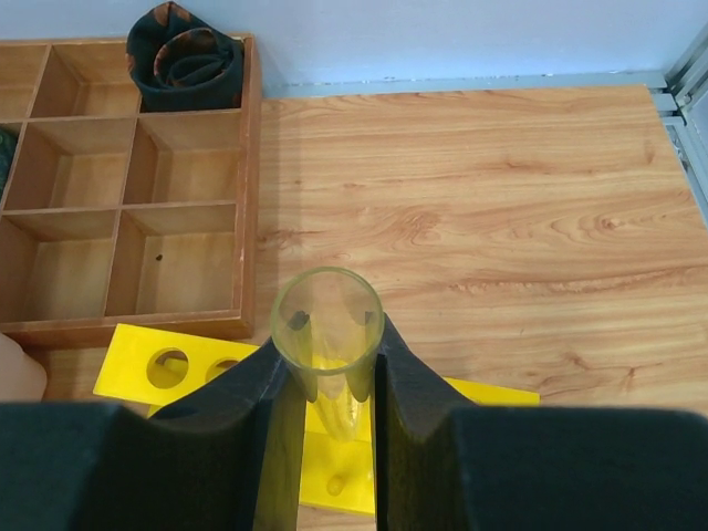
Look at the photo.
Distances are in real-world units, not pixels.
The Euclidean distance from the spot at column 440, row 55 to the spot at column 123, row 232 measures thirty-two centimetres.
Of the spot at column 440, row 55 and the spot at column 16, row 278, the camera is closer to the spot at column 16, row 278.
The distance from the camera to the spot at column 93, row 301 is thirty-six centimetres.
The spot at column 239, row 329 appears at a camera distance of thirty-two centimetres.
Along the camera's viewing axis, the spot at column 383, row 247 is thirty-eight centimetres out.
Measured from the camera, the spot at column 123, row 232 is thirty-four centimetres away.
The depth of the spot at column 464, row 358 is thirty-four centimetres.
